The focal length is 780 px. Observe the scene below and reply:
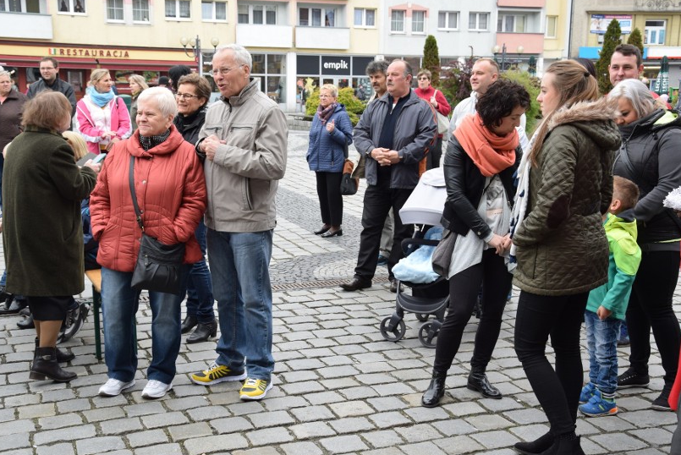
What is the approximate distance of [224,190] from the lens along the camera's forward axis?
15.6ft

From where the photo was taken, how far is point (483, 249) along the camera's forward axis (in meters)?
4.70

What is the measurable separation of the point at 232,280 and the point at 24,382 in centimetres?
153

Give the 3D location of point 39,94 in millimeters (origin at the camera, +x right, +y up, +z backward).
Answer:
(-1969, 871, -5111)

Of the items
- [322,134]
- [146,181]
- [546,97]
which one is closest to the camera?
[546,97]

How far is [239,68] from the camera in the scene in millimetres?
4760

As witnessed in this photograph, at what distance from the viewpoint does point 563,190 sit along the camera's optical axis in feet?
12.0

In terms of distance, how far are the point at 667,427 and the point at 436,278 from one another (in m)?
2.05

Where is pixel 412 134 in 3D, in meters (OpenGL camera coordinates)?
(0.67, 0.86, -7.23)

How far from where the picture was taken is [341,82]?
52.0 m

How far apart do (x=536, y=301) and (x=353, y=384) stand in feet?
5.52

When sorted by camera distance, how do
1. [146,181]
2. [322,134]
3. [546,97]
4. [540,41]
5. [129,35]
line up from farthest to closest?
[540,41]
[129,35]
[322,134]
[146,181]
[546,97]

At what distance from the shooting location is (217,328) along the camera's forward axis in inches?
250

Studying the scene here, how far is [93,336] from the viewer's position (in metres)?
6.09

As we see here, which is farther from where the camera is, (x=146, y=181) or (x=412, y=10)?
(x=412, y=10)

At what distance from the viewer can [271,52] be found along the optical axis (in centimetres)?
4992

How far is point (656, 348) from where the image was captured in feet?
19.4

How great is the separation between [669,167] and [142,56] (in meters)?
45.0

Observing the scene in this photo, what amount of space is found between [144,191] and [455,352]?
2118 millimetres

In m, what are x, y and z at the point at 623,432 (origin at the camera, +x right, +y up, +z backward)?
(1.61, -1.17, -4.43)

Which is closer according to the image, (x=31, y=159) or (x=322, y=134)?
(x=31, y=159)

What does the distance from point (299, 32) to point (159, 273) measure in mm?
47085

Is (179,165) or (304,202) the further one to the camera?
(304,202)
